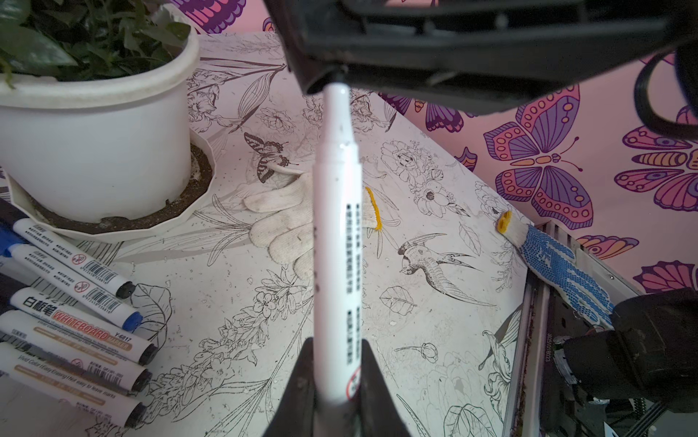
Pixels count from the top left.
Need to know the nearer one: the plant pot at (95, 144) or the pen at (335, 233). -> The closer one is the pen.
